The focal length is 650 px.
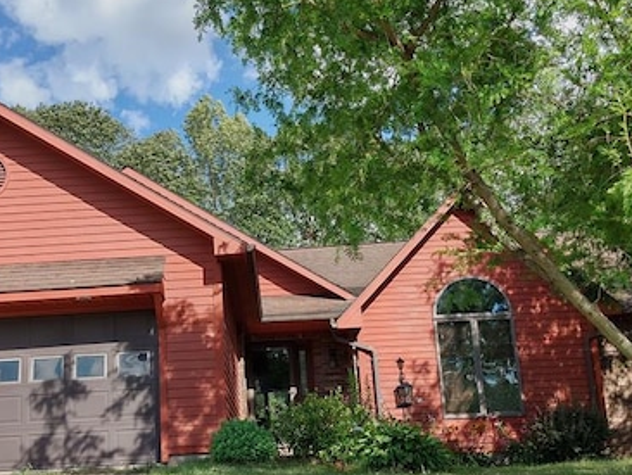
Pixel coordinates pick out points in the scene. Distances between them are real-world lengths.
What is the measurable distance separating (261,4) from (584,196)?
5375mm

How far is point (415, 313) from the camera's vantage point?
46.9 feet

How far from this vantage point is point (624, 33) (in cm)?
797

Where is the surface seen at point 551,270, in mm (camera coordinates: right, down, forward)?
(3208, 474, 9240)

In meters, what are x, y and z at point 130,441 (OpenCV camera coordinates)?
(-3.27, 3.59, 11.00)

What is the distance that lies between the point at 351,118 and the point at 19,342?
7.02 m

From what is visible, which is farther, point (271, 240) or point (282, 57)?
point (271, 240)

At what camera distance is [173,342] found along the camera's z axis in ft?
36.9

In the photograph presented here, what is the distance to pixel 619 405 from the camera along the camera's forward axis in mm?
13793

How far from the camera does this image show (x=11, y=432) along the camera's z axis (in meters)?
10.8

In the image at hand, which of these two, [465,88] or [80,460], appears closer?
[465,88]

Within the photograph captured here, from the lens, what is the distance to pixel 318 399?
11.6 metres

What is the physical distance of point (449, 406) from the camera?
13.9m

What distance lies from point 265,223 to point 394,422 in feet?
93.9

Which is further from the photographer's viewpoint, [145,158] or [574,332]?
[145,158]

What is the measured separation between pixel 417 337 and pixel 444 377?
3.35 feet

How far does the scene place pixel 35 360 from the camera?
36.7 ft

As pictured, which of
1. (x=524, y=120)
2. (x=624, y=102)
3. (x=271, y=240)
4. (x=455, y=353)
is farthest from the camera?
(x=271, y=240)

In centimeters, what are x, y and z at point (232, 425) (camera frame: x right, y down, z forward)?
(-141, 317, 1068)

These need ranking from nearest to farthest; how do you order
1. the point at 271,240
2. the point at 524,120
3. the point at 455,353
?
1. the point at 524,120
2. the point at 455,353
3. the point at 271,240

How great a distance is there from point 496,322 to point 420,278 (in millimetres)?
1859

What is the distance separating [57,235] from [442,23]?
7.48 metres

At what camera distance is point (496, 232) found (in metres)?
11.8
